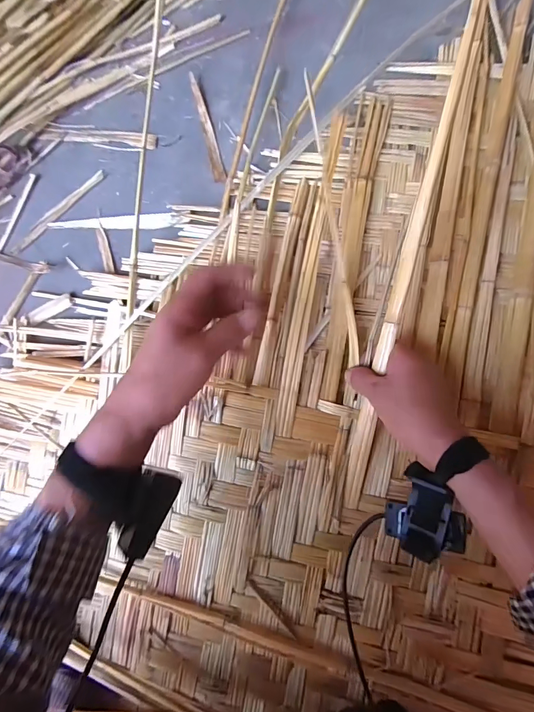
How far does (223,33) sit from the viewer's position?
0.484 meters

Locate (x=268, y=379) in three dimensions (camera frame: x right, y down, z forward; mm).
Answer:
(2, 26, 424)

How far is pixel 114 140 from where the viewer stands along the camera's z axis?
48.8cm

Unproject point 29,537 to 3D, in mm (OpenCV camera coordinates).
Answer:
(-149, 114, 236)

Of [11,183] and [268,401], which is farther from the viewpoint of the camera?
[11,183]

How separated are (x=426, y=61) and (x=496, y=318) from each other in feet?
1.079

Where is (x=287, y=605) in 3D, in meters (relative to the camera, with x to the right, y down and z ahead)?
(0.023, 0.280, 0.420)

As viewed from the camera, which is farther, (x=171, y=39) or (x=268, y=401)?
(x=171, y=39)

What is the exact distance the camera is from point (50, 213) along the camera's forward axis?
0.489m

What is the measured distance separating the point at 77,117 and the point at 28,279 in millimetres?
227

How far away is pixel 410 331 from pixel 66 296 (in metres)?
0.419

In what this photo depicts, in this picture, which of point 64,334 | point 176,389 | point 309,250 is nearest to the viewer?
point 176,389

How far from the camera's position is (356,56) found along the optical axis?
0.468 metres

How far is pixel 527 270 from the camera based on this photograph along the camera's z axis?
407 millimetres

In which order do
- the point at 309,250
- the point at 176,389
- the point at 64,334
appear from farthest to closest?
the point at 64,334 → the point at 309,250 → the point at 176,389

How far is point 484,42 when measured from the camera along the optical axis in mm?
436

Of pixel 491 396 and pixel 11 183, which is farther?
pixel 11 183

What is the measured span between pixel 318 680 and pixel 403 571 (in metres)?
0.154

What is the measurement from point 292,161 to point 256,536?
43.4cm

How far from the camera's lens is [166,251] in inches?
18.14

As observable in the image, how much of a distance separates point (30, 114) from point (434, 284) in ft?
1.814

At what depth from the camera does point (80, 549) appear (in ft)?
0.824

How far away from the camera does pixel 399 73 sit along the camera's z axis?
45.8cm
